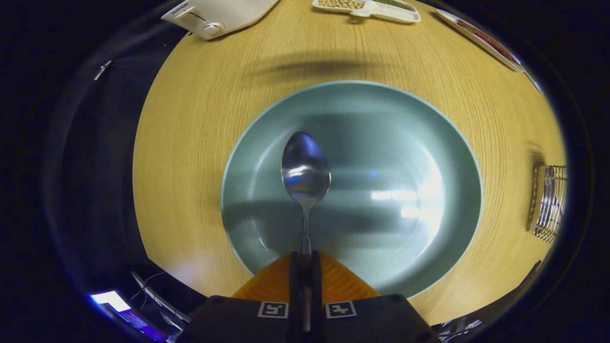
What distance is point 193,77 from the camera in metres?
0.211

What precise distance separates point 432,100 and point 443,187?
9.0 cm

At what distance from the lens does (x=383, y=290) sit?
0.117m

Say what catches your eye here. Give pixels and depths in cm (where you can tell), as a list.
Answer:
- white appliance (223, 6)
- round pale green plate (423, 144): 11.9 cm
- wire cutlery holder (551, 202)
- shiny metal spoon (305, 172): 13.3 cm

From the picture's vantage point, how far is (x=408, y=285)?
0.351ft

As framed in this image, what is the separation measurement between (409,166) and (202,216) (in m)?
0.227

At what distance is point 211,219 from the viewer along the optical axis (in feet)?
0.608

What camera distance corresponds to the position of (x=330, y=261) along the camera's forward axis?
0.112 metres

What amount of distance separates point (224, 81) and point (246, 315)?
0.257 m

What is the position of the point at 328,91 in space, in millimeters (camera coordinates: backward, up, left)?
(-126, 71, -18)

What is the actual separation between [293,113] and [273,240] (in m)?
0.127

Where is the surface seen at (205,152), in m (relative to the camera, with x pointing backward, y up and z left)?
(-0.189, 0.028, 0.116)

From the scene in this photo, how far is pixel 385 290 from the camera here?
0.386ft

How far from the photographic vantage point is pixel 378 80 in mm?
137

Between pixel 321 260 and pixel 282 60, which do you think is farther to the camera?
pixel 282 60

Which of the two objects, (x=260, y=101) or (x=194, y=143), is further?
(x=194, y=143)

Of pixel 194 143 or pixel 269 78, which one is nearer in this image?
pixel 269 78

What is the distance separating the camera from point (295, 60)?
0.530ft
